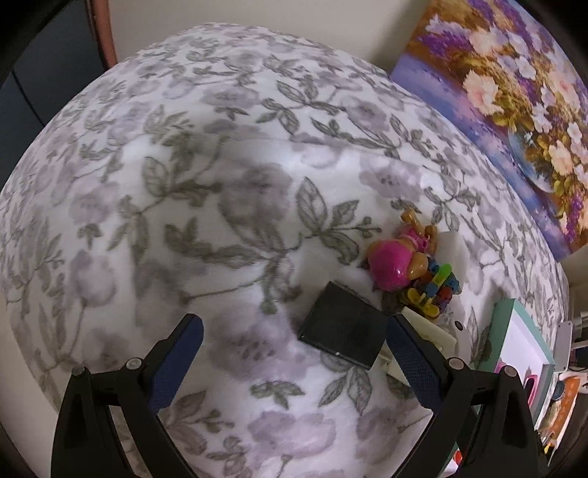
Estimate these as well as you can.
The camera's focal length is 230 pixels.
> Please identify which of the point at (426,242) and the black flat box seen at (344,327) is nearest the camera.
the black flat box seen at (344,327)
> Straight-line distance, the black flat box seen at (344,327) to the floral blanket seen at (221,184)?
14 centimetres
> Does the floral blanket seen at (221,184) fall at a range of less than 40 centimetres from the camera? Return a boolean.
true
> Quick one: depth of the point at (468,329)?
17 centimetres
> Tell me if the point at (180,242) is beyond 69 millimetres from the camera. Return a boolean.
true
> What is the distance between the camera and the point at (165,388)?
6 centimetres
